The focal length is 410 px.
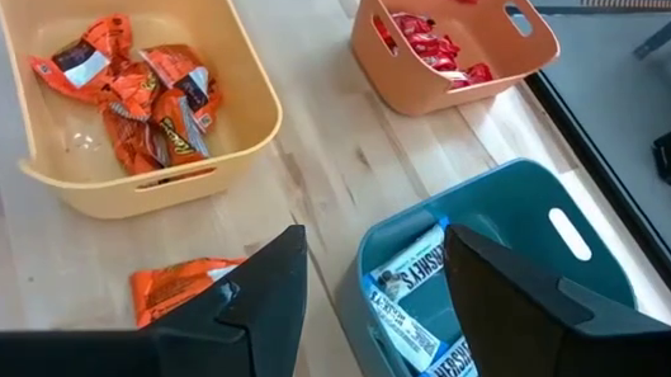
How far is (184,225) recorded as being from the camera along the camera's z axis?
0.294 meters

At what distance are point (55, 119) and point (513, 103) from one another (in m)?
0.453

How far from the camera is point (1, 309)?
9.42 inches

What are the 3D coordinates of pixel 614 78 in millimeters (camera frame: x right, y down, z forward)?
(1568, -619, 2240)

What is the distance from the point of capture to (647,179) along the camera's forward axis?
1.929 metres

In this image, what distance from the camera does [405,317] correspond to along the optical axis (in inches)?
11.72

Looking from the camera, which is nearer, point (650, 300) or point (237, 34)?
point (237, 34)

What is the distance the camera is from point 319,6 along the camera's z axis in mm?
443

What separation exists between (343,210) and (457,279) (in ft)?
0.805

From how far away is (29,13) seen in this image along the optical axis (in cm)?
30.1

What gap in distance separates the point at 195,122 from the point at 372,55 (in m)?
0.181

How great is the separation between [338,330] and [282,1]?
0.329 meters

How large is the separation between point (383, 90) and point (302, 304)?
33.2 centimetres

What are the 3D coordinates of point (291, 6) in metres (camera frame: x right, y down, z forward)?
(-0.046, -0.190, 0.428)

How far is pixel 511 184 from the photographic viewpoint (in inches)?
13.43

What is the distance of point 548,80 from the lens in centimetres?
49.7

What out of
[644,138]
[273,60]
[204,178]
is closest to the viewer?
[204,178]

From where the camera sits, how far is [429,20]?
0.471 metres

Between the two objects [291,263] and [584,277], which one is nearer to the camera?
[291,263]

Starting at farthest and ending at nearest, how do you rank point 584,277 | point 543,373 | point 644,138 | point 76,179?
1. point 644,138
2. point 584,277
3. point 76,179
4. point 543,373

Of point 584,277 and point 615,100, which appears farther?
point 615,100

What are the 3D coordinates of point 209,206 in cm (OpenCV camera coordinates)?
(-9.2, 1.3, 30.6)
